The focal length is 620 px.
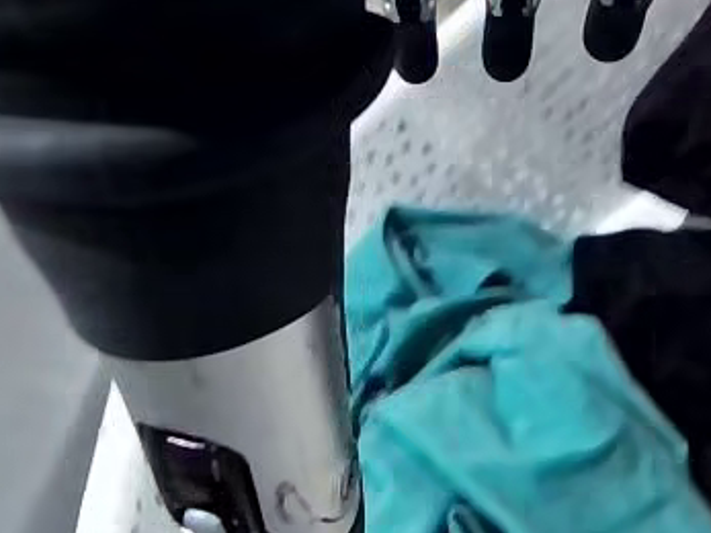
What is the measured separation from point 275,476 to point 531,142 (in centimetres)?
22.1

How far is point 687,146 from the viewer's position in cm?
21.9

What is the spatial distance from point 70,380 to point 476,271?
0.722 ft

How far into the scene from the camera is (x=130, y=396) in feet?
0.232

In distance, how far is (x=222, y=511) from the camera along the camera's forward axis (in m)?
0.076

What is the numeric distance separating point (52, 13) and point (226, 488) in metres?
0.052

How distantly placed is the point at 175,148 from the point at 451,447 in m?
0.172

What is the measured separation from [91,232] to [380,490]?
0.570 feet

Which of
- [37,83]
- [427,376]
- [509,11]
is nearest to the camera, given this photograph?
[37,83]

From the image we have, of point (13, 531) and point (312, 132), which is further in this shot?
point (13, 531)

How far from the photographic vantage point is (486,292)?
10.14 inches

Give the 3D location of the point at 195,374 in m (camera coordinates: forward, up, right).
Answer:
(0.065, -0.010, -0.015)

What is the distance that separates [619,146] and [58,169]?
9.84 inches

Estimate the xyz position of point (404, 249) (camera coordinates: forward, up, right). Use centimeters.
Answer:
(27.1, 0.8, 2.2)

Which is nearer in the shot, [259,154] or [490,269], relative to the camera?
[259,154]

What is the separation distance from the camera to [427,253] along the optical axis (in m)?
0.272

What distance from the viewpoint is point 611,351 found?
0.212m

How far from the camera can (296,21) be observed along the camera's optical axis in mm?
51

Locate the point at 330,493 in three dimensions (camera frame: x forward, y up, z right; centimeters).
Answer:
(8.0, -2.8, -0.3)

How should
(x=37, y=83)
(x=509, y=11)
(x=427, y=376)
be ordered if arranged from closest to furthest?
(x=37, y=83) → (x=509, y=11) → (x=427, y=376)

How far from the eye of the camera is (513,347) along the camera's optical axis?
0.224 metres

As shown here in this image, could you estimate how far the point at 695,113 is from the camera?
0.214m

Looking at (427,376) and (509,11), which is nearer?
(509,11)
